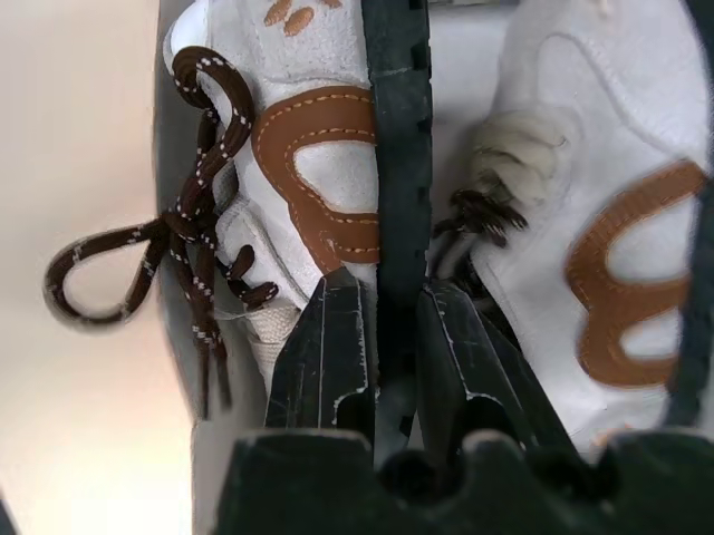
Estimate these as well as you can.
Is the surface at (x=58, y=386) or is the surface at (x=469, y=254) the farther one from the camera? Return JSON.
=> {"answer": "surface at (x=58, y=386)"}
depth from camera for the surface at (x=356, y=265)
Answer in cm. Return JSON.
=> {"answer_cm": 9.8}
Is the surface at (x=503, y=368) less than 10 cm away from where the picture was taken? Return JSON.
=> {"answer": true}
depth from camera for the surface at (x=661, y=427)
Answer in cm. Return JSON.
=> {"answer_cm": 11.5}
